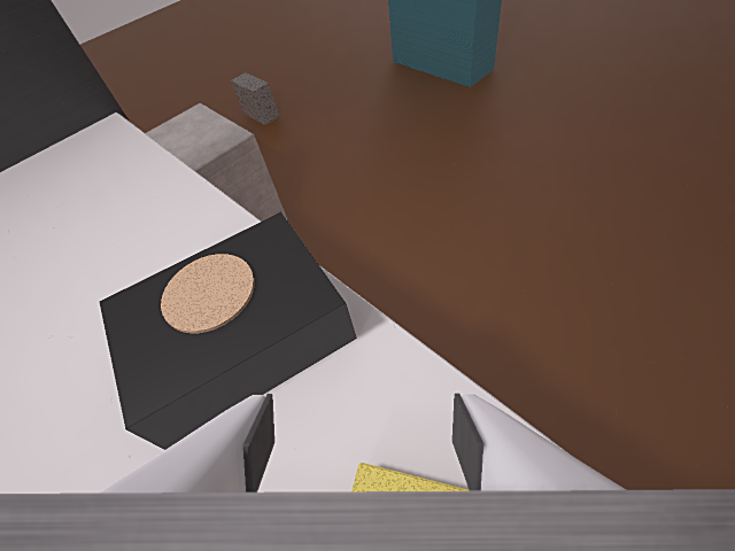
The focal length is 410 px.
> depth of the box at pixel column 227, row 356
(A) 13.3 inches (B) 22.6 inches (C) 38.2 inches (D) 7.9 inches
A
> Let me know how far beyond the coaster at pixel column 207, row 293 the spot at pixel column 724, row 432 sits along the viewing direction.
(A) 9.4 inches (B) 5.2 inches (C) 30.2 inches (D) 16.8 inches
C
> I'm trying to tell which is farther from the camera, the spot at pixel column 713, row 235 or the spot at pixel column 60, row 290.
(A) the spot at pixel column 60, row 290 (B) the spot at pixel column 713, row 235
B
